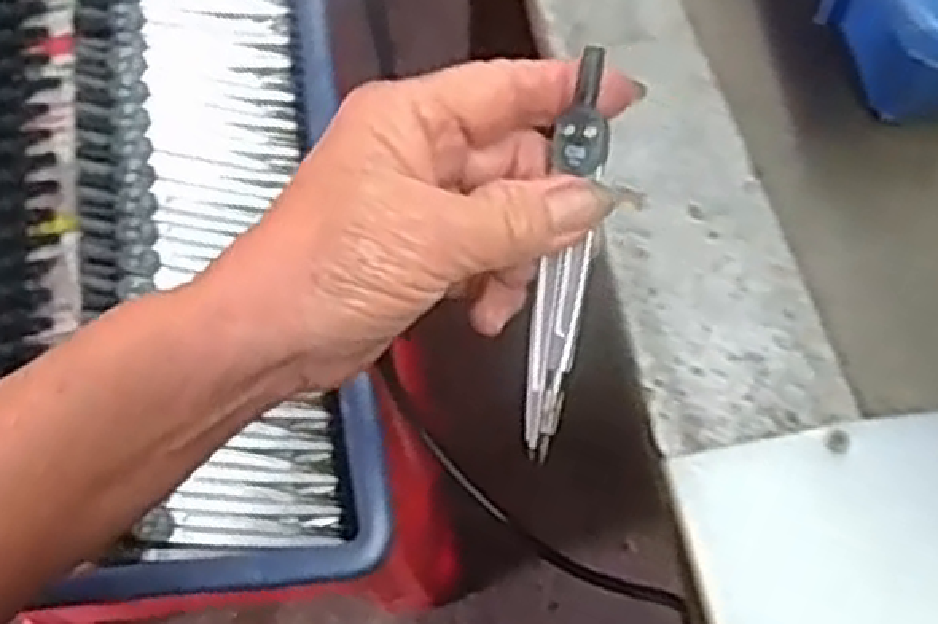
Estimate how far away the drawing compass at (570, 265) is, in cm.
32.7
